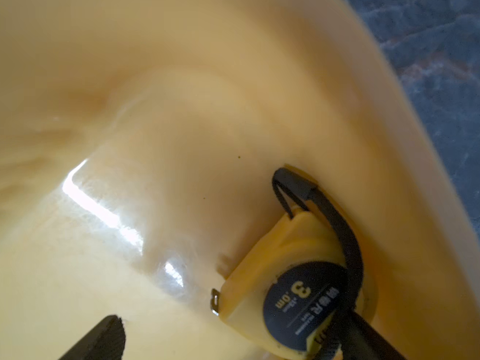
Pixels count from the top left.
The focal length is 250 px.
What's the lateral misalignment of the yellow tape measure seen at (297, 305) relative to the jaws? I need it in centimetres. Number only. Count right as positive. 2.6
